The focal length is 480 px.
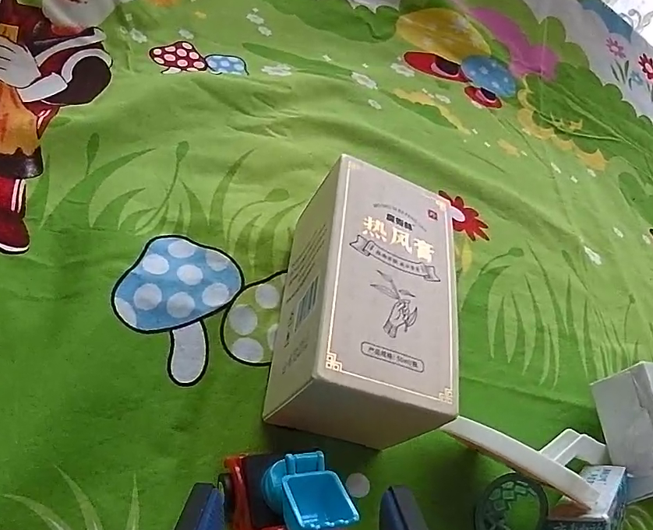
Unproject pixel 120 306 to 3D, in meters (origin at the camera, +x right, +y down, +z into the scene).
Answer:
(-0.076, 0.013, 0.167)

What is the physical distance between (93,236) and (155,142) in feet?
0.234

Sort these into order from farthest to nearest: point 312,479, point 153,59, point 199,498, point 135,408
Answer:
point 153,59 → point 135,408 → point 312,479 → point 199,498

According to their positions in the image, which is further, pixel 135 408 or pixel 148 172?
pixel 148 172

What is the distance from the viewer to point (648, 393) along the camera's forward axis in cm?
18.9

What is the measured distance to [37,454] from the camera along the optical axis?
4.92 inches

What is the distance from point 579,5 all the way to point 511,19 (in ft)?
0.367

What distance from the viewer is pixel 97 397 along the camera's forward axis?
0.478 feet

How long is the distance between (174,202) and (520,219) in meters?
0.221

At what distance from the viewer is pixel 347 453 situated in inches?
6.87

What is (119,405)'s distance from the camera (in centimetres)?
14.8

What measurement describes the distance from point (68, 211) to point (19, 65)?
0.353 feet

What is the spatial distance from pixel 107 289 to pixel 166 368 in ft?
0.127

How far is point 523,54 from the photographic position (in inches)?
16.51

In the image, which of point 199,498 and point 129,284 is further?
point 129,284

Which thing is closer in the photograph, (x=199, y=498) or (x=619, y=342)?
(x=199, y=498)

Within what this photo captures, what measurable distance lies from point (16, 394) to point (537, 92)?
1.541ft

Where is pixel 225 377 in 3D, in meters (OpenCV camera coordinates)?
(-0.037, 0.041, 0.172)

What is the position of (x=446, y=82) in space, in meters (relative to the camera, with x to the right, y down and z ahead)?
(0.101, -0.159, 0.381)

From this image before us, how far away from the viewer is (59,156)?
192mm

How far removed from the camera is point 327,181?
0.190 meters

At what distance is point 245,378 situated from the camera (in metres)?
0.175

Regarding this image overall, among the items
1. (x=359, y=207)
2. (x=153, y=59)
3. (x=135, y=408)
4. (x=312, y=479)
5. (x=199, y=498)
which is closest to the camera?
(x=199, y=498)
